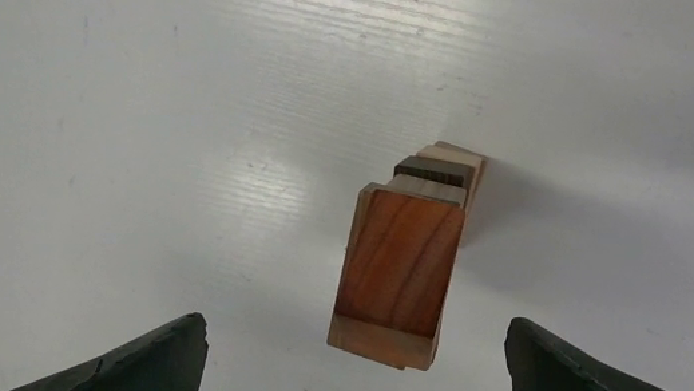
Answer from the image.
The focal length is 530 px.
<question>By how much should the gripper move forward to bring its tips level with the tower (centimeters)?</question>
<answer>2.8</answer>
<question>Is the tower located on the left relative to the gripper in this image?</question>
<answer>no</answer>
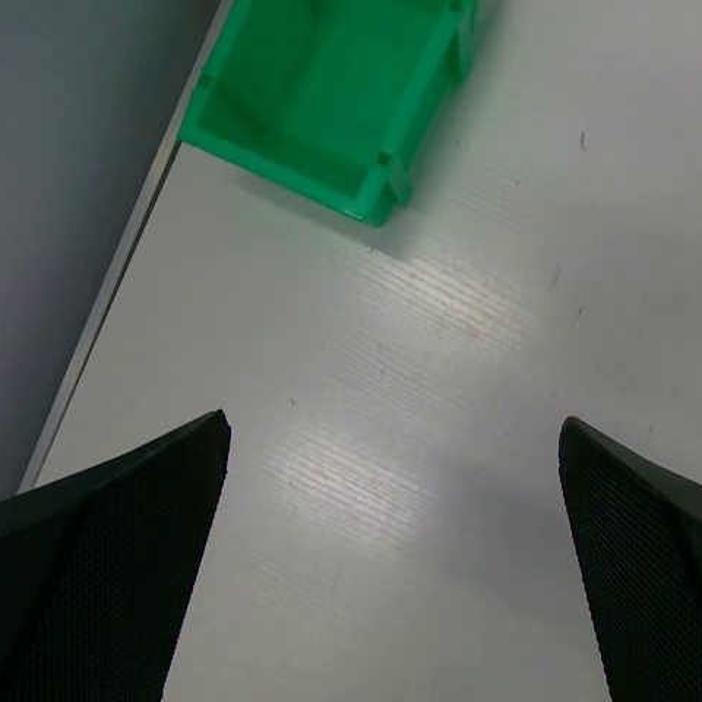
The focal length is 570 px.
<question>By how much should the gripper move forward to bring its tips level with the green plastic bin @ (328, 103) (centimeters)?</question>
<answer>29.5</answer>
<question>Is the green plastic bin @ (328, 103) located on the left relative to the gripper in this image?</question>
<answer>yes</answer>
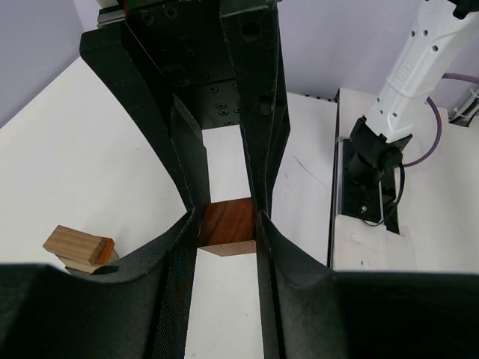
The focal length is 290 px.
<question>By how much should the gripper move forward to bring its tips level with the wood block tower @ (78, 246) (centimeters)?</question>
<answer>7.0</answer>
<question>Is the wood block tower @ (78, 246) located on the left relative to the gripper in this image?</question>
<answer>yes</answer>
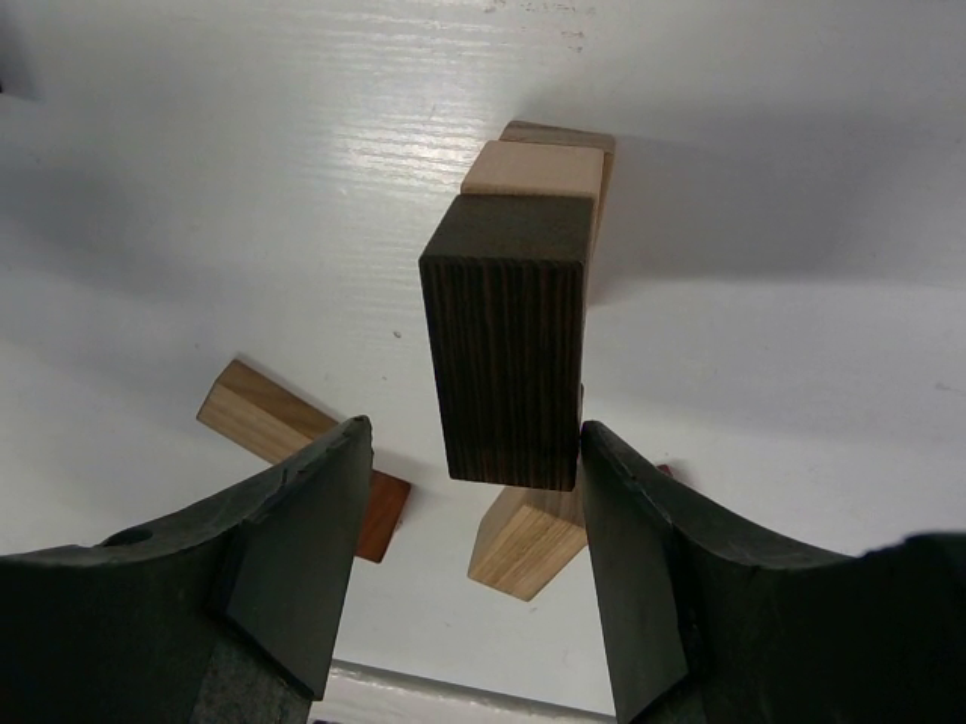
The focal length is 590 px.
<question>By how much should the gripper move forward to bring its tips level with the tan block @ (532, 166) (centimeters)?</question>
<answer>3.7</answer>
<question>Is the tan block @ (532, 166) located on the left relative to the gripper in this image?</question>
<answer>no</answer>
